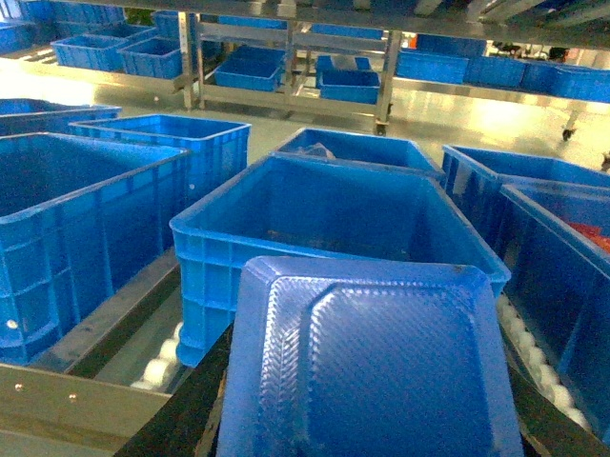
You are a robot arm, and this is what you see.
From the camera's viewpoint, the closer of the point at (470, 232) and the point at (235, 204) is the point at (470, 232).
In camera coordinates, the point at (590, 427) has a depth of 404 mm.
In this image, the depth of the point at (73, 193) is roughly 418 mm.
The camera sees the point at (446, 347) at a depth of 63 mm.
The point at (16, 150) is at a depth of 680 mm.
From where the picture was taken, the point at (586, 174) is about 970 mm away.
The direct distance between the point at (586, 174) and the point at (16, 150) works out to 1251 mm.
